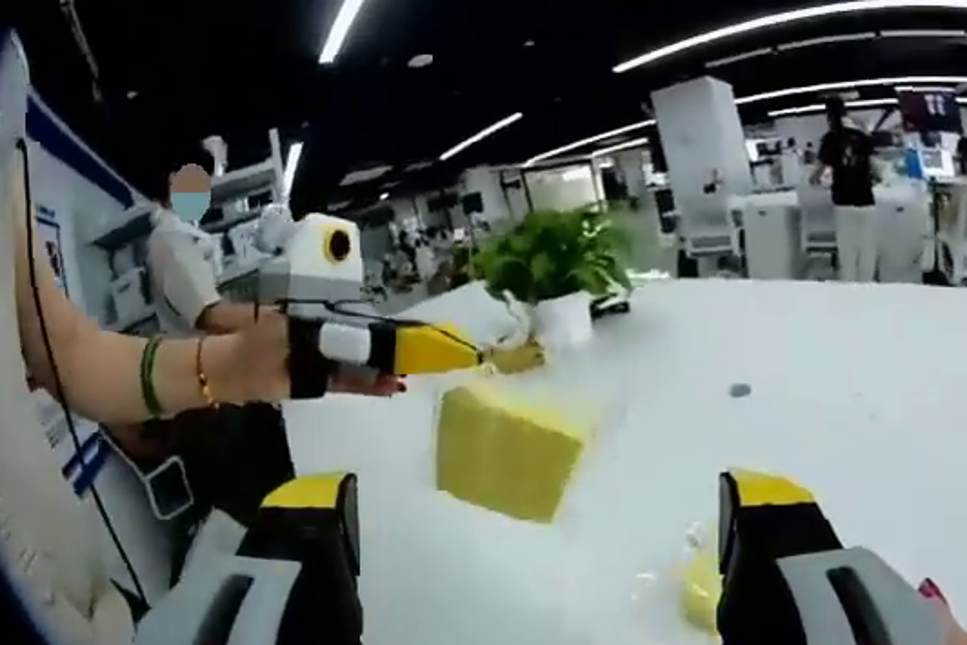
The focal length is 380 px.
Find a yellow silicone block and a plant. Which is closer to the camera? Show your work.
Yellow silicone block: at (508, 451), depth ~ 20.7 cm
Plant: at (557, 253), depth ~ 80.9 cm
Depths: 20.7 < 80.9
Answer: yellow silicone block
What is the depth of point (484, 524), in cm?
41.1
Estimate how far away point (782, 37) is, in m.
3.16
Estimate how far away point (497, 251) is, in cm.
84.5
